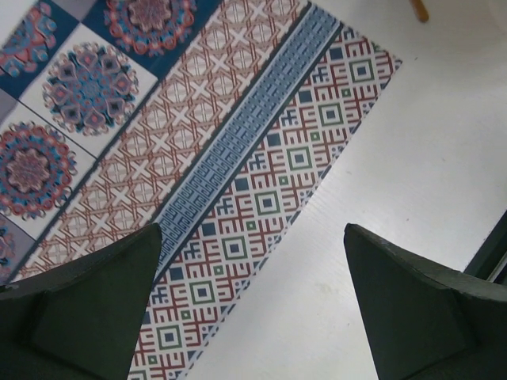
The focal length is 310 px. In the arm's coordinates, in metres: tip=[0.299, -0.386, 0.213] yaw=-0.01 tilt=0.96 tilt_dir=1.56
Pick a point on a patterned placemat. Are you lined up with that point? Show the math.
Patterned placemat: pixel (214, 146)
Where the gripper would land if it went straight down: (254, 223)
Offset right in the picture ~ -0.045 m
Offset up in the picture ~ 0.086 m
Picture right, in the arm's axes = (cos(yaw), sin(yaw)) = (cos(-0.01), sin(-0.01)) = (1.000, -0.010)
Picture up, in the arm's axes = (-sin(yaw), cos(yaw)) = (0.010, 1.000)
Move = offset right * picture right + offset up * picture up = -0.045 * (1.000, -0.010) + 0.086 * (0.010, 1.000) = (-0.044, 0.086) m
New position = tip + move = (0.299, -0.386) + (-0.044, 0.086) = (0.255, -0.300) m
Length of the move = sqrt((-0.044)**2 + 0.086**2) = 0.097 m
Lined up (within 0.02 m)? 0.097 >= 0.02, so no
